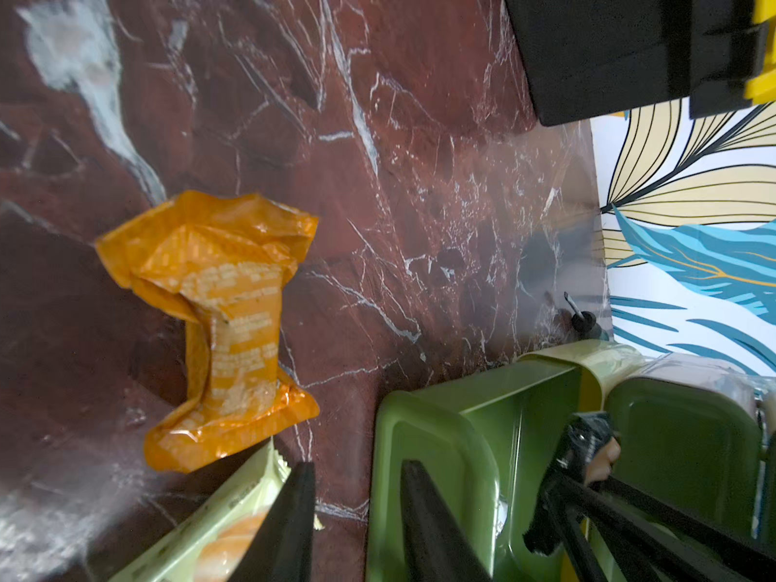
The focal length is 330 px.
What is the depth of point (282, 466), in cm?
13.7
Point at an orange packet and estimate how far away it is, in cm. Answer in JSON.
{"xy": [219, 328], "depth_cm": 10.2}
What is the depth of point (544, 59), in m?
0.262
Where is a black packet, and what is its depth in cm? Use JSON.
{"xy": [590, 444], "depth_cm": 17.0}
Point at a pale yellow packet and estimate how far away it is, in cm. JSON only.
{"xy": [219, 530], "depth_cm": 11.5}
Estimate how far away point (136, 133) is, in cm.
10.5
